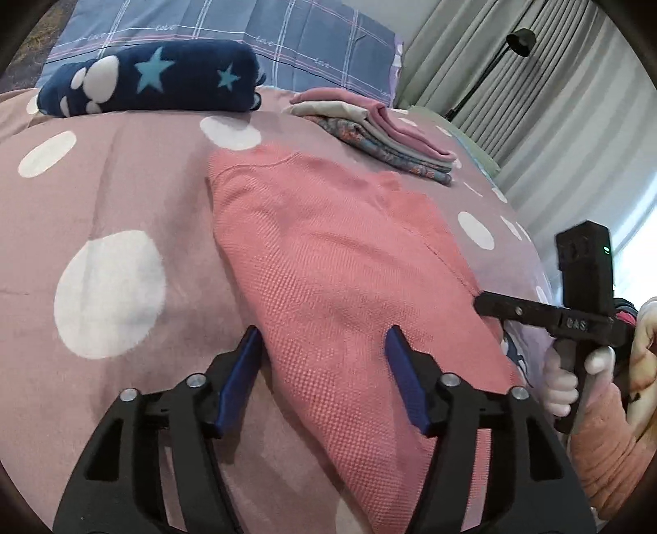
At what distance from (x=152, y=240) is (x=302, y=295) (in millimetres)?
86

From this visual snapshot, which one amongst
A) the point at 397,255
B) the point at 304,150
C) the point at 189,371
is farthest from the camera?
the point at 304,150

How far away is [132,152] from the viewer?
0.451 ft

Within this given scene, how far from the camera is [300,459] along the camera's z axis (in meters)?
0.080

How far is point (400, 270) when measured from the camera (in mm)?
158

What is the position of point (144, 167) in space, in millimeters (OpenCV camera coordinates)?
(-131, -71, 135)

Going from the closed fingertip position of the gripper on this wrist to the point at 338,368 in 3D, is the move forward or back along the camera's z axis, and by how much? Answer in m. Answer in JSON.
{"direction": "back", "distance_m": 0.035}

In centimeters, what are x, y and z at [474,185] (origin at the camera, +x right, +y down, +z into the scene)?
(40.9, -22.7, 59.0)

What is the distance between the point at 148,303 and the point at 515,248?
497mm

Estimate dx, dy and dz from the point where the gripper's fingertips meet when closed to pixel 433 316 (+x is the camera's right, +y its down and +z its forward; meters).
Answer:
(0.066, -0.004, 0.015)

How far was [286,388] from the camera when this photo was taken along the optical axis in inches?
3.55

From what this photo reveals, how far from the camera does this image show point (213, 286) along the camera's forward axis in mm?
113

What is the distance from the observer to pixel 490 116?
0.861 metres

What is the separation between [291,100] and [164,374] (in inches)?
20.65

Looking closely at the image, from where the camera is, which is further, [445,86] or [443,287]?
[445,86]

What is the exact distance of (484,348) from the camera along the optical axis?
0.149 m

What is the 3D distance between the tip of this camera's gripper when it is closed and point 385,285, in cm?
4.3

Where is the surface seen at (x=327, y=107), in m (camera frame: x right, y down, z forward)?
(0.000, -0.233, 0.317)

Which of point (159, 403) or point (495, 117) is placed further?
point (495, 117)

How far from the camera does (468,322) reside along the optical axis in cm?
15.9

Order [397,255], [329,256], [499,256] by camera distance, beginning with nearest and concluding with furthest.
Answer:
[329,256] → [397,255] → [499,256]

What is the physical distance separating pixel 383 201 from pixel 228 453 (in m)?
0.220

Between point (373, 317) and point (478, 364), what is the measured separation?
3.52 inches

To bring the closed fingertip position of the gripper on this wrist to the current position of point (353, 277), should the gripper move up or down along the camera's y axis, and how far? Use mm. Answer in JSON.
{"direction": "up", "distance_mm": 29}

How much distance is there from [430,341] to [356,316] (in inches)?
2.06

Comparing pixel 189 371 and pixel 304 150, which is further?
pixel 304 150

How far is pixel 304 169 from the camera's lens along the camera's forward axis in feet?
0.589
